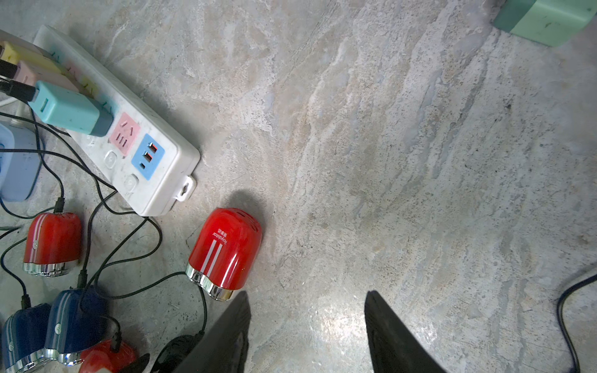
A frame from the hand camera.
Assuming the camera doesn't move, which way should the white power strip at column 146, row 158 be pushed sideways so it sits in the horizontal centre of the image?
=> Right
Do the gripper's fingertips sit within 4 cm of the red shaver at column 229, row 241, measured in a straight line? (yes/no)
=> No
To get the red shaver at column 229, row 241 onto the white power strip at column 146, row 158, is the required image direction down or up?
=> Up
